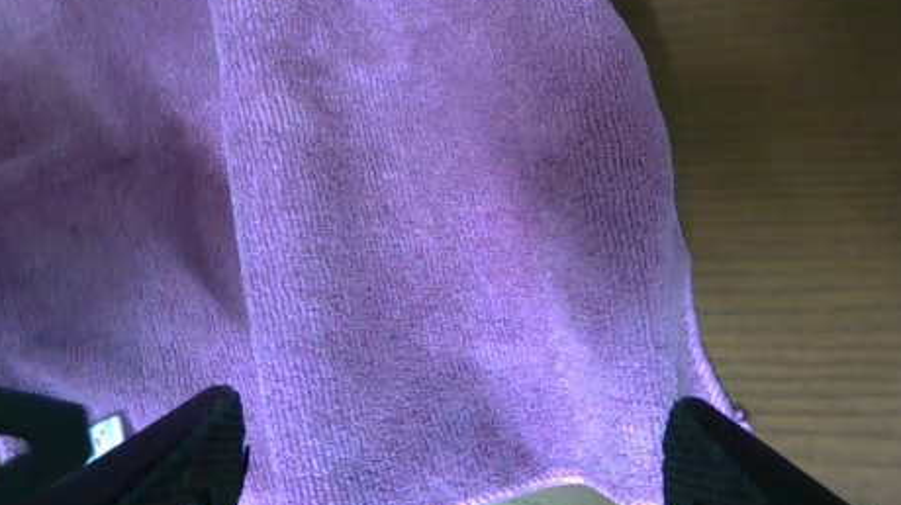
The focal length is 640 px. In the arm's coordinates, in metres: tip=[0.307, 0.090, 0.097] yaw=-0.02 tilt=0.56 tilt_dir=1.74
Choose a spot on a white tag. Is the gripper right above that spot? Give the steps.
White tag: pixel (108, 427)
Where the gripper would land: (491, 367)
Offset right in the image ≈ -0.126 m
Offset up in the image ≈ -0.024 m
Image right, in the arm's axes = (cos(yaw), sin(yaw)) = (cos(-0.02), sin(-0.02)) = (1.000, -0.020)
Image up, in the arm's axes = (-sin(yaw), cos(yaw)) = (0.020, 1.000)
Move = offset right · image right + offset up · image up = -0.126 · (1.000, -0.020) + (-0.024) · (0.020, 1.000) = (-0.126, -0.021) m
Target = tip + move = (0.307, 0.090) + (-0.126, -0.021) = (0.181, 0.069) m
Length of the move = √((-0.126)² + (-0.021)²) = 0.128 m
Lined up (within 0.02 m)? 0.128 ≥ 0.02, so no
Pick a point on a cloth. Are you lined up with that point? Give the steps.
Cloth: pixel (283, 79)
Where the gripper would land: (491, 367)
Offset right in the image ≈ -0.060 m
Offset up in the image ≈ 0.083 m
Image right, in the arm's axes = (cos(yaw), sin(yaw)) = (cos(-0.02), sin(-0.02)) = (1.000, -0.020)
Image up, in the arm's axes = (-sin(yaw), cos(yaw)) = (0.020, 1.000)
Move = offset right · image right + offset up · image up = -0.060 · (1.000, -0.020) + 0.083 · (0.020, 1.000) = (-0.058, 0.084) m
Target = tip + move = (0.307, 0.090) + (-0.058, 0.084) = (0.249, 0.174) m
Length of the move = √((-0.058)² + 0.084²) = 0.102 m
Lined up (within 0.02 m)? 0.102 ≥ 0.02, so no
